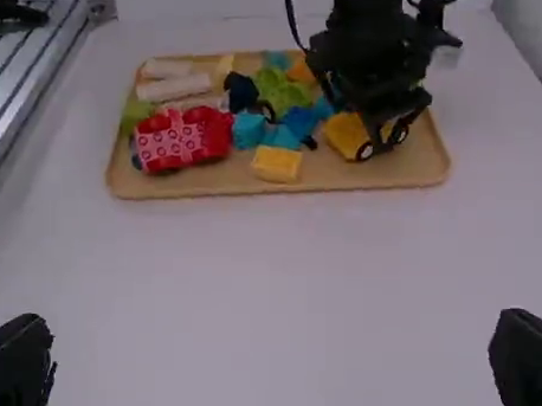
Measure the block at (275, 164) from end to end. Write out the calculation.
True span ≈ 5.0 cm
Opposite edges: (253, 161), (299, 168)
Span in pixels = √((299 − 253)² + (168 − 161)²) = 47 px
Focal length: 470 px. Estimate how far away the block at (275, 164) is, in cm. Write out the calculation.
Distance = focal length × true span ÷ span in pixels = 470 × 5.0 ÷ 47 = 50.0 cm
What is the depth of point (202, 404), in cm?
34.8
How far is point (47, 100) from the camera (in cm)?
62.4
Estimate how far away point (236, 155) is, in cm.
53.4
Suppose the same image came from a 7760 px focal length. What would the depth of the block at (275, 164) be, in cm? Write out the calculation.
Distance = focal length × true span ÷ span in pixels = 7760 × 5.0 ÷ 47 = 825.5 cm
